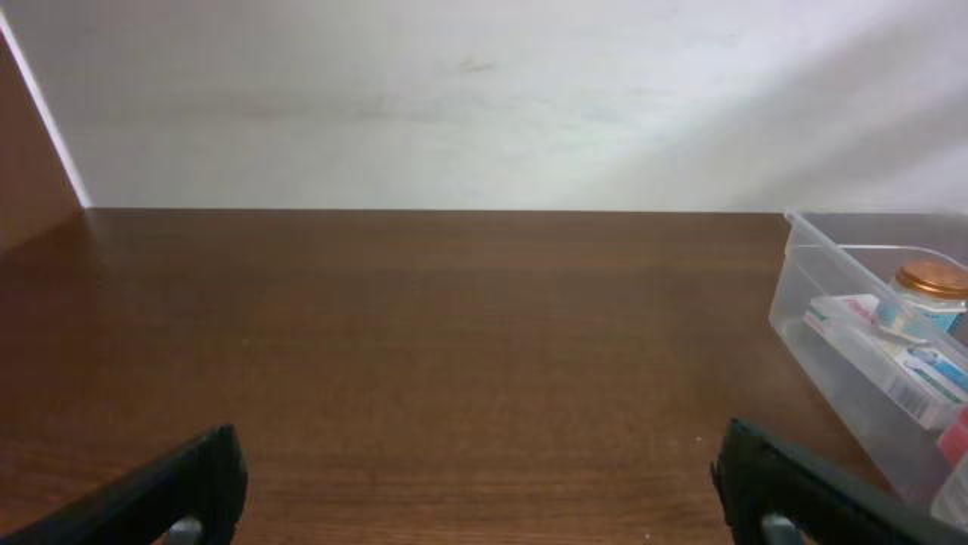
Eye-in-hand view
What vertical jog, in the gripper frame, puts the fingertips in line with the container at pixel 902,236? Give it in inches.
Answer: down by 2.8 in
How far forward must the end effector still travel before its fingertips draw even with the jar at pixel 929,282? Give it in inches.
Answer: 8.7 in
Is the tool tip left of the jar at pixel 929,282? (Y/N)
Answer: Y
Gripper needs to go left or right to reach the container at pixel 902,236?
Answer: right
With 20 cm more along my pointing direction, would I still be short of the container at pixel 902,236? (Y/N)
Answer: Y
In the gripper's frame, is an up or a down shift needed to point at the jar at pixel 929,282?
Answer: down
